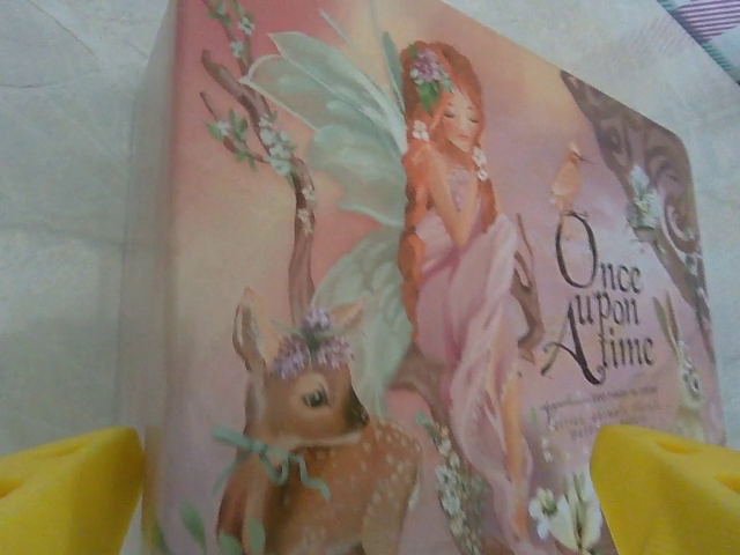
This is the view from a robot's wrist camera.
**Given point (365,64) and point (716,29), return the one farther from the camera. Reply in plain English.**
Measured from the camera, the farther of point (365,64) and point (716,29) is point (716,29).

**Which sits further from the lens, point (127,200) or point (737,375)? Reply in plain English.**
For point (737,375) versus point (127,200), the deeper object is point (737,375).

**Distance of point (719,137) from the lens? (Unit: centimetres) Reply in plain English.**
The distance between the lens and point (719,137) is 52.2 centimeters.

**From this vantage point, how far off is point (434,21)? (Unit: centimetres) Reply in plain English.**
The camera sees point (434,21) at a depth of 13.0 centimeters.

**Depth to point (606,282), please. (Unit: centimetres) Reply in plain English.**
The estimated depth of point (606,282) from the camera is 16.6 centimeters.

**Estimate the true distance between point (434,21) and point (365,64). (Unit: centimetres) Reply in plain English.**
In the real scene, point (434,21) and point (365,64) are separated by 3.4 centimeters, point to point.

